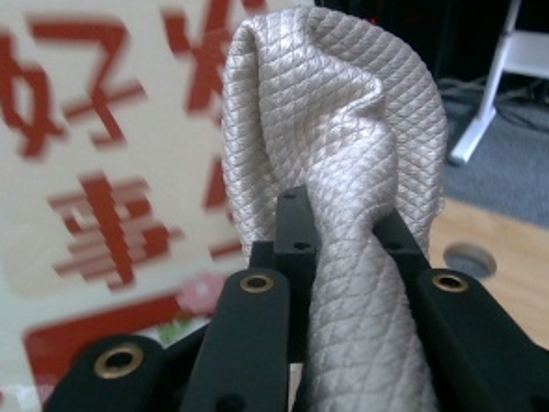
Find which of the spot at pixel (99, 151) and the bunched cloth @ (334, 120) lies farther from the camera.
The spot at pixel (99, 151).
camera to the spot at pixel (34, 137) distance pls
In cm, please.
~13.7 cm.
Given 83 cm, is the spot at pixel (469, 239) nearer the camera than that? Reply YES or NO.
YES.
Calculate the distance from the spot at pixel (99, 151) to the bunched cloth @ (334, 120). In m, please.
~0.088 m.
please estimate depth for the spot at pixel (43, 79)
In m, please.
~0.132 m.
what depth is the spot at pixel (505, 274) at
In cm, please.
~37.4 cm.
